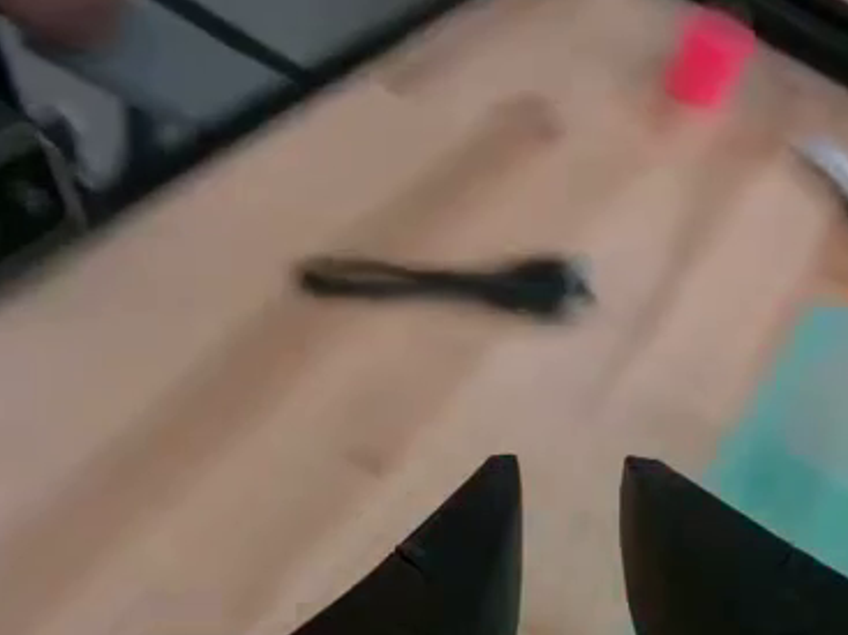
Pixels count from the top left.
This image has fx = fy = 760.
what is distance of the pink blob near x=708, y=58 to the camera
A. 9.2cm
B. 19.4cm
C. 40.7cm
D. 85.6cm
C. 40.7cm
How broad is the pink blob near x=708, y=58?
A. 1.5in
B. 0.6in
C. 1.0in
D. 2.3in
A. 1.5in
